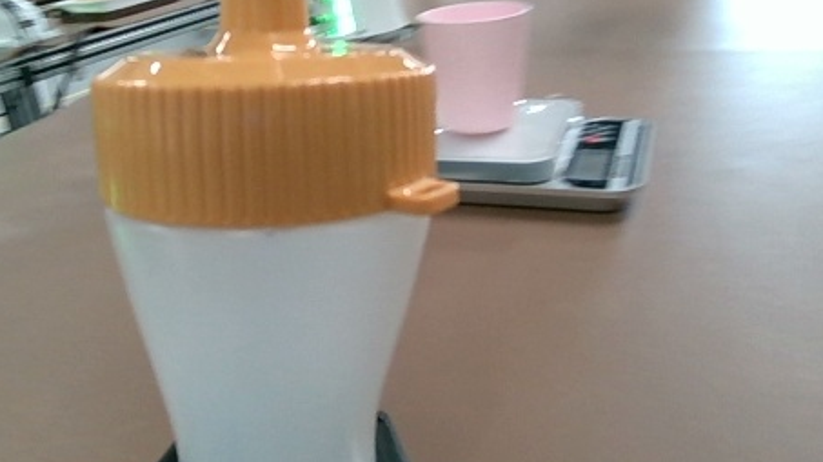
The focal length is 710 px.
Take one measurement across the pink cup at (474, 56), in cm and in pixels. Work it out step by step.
Real span ≈ 10.0 cm
Edge pixels: (474, 2), (474, 133)
Span in the image = 133 - 2 = 131 px
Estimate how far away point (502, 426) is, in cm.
28.8
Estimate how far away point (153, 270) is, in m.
0.088
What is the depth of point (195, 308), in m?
0.088
